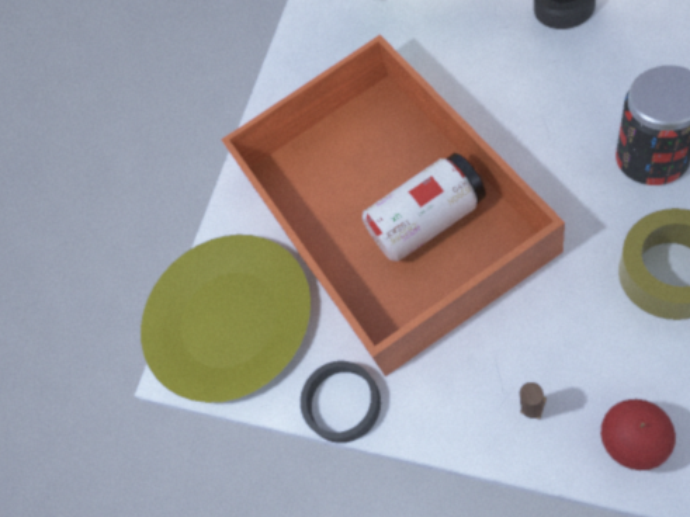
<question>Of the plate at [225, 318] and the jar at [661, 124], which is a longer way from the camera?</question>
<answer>The plate</answer>
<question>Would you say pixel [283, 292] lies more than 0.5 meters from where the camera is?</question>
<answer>Yep</answer>
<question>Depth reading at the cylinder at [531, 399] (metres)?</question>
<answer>0.717 meters</answer>
